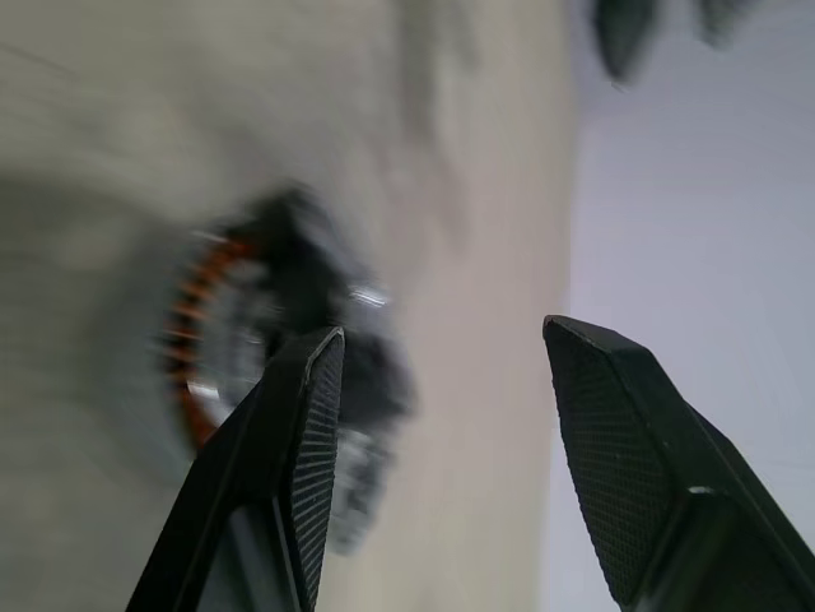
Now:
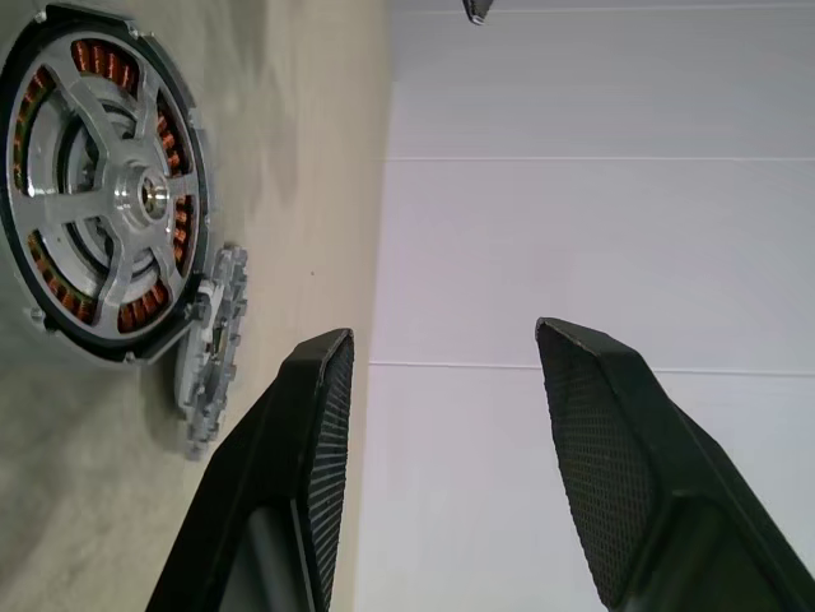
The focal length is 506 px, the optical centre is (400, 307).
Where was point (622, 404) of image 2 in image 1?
on the gripper
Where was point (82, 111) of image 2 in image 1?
moved
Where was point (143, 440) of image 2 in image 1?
hidden
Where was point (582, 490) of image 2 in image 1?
on the gripper
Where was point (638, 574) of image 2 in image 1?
on the gripper
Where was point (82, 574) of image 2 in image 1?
out of view
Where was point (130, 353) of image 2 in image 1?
hidden
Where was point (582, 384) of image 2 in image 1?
on the gripper
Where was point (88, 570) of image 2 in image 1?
out of view
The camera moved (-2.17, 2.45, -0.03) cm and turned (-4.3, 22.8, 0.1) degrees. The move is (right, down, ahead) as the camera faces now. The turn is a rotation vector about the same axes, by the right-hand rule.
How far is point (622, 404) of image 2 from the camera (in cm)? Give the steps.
Match in image 1: it moves with the camera, so can't triangulate
Depth by eye ~ 6.7 cm
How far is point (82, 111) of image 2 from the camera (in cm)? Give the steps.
Match in image 1: it moved, so can't triangulate
Depth by eye ~ 11.5 cm
